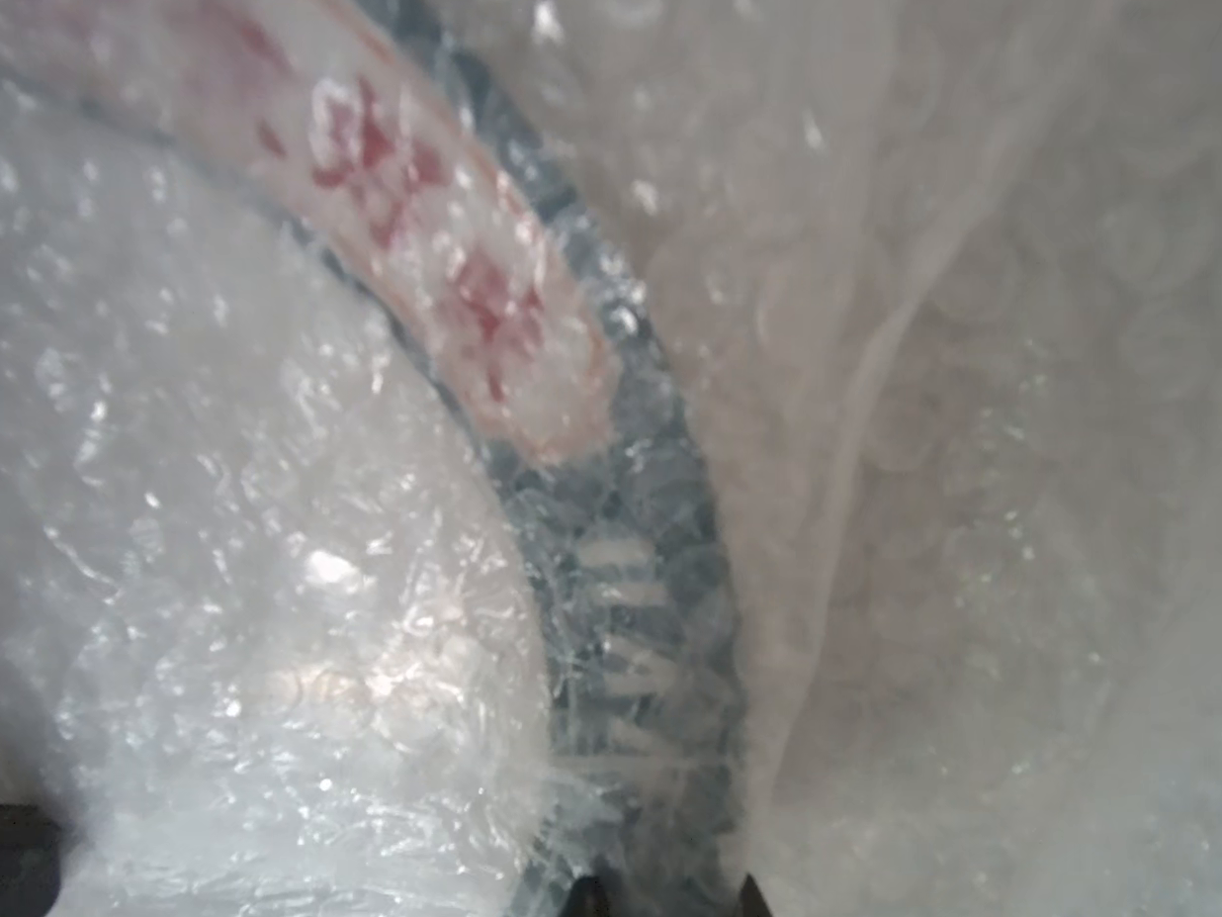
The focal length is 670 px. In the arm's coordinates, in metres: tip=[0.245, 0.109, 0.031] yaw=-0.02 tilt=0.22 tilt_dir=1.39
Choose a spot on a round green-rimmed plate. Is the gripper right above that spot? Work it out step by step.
Round green-rimmed plate: pixel (640, 611)
Spot straight below the gripper: (666, 814)
Error right in the image ≈ -0.005 m
Error up in the image ≈ 0.034 m
Image right, in the arm's axes = (cos(yaw), sin(yaw)) = (cos(-0.02), sin(-0.02)) = (1.000, -0.020)
Image up, in the arm's axes = (-sin(yaw), cos(yaw)) = (0.020, 1.000)
Move = error right × image right + error up × image up = -0.005 × (1.000, -0.020) + 0.034 × (0.020, 1.000) = (-0.004, 0.034) m
New position = tip + move = (0.245, 0.109) + (-0.004, 0.034) = (0.241, 0.143) m
Distance to move = √((-0.004)² + 0.034²) = 0.034 m
Lined up (within 0.02 m)? 0.034 ≥ 0.02, so no
